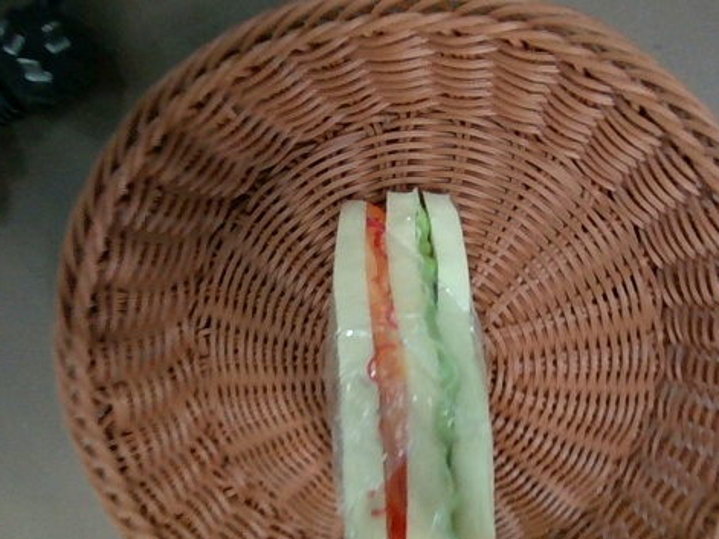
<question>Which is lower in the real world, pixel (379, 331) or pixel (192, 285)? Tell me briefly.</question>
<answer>It's pixel (192, 285).</answer>
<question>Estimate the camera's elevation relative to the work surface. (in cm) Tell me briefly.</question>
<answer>The camera is at 27.0 cm.</answer>
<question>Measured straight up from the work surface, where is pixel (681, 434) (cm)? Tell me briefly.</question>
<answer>It's 2.5 cm up.</answer>
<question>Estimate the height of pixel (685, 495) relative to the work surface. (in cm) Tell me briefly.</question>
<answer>It's 3.6 cm up.</answer>
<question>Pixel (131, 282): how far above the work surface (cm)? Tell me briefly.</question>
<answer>Its height is 4.1 cm.</answer>
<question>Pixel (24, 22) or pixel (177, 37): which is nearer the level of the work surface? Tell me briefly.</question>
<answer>It's pixel (177, 37).</answer>
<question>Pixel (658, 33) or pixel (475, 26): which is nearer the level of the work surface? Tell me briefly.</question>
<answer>It's pixel (658, 33).</answer>
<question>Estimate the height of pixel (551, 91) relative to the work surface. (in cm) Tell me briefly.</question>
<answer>Its height is 3.3 cm.</answer>
